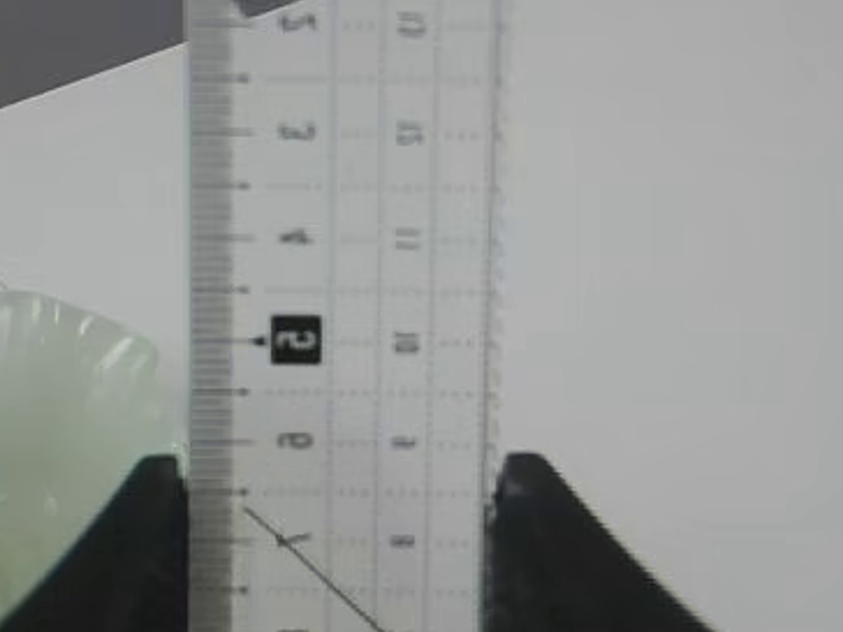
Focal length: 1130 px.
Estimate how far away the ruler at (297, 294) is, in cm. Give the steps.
Real size ≈ 2.8 cm
Edges: (191, 294), (492, 294)
Apparent size = 492 - 191 = 301 px
Depth = focal length × real size / apparent size = 1130 × 2.8 / 301 = 10.5 cm
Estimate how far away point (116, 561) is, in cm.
9.3
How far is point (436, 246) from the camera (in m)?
0.106
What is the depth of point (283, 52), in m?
0.103
